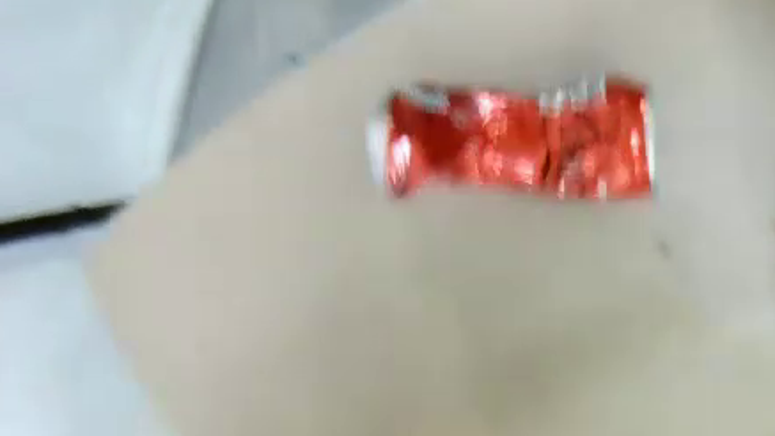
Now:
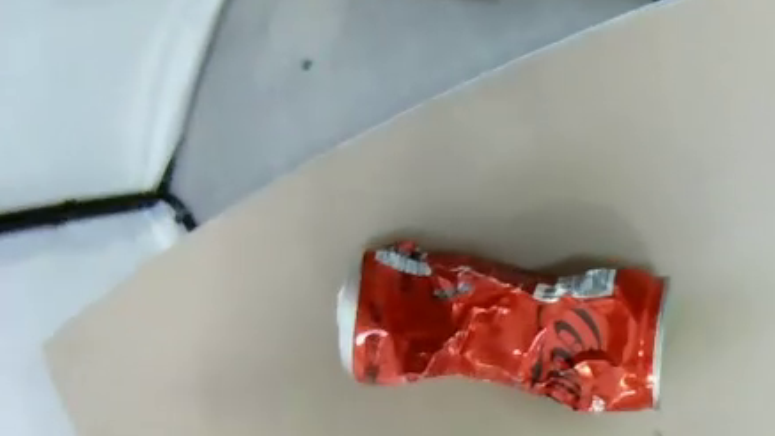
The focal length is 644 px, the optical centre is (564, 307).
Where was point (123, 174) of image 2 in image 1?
[123, 175]
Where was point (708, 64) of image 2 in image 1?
out of view
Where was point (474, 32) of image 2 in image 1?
hidden
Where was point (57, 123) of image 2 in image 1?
[57, 130]
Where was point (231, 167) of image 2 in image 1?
hidden
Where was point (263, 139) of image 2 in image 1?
hidden
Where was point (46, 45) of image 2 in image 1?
[43, 55]
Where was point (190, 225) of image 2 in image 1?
hidden
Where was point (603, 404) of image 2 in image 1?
[606, 188]
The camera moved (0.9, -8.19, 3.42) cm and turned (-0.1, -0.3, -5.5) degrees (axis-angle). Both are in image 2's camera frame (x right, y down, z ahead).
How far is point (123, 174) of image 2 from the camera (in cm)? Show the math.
Match in image 1: (123, 175)
Lens distortion: too large to triangulate
Depth by eye: about 100.7 cm
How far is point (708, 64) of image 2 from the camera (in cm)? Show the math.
Match in image 1: out of view, so can't triangulate
Depth by eye: about 24.1 cm
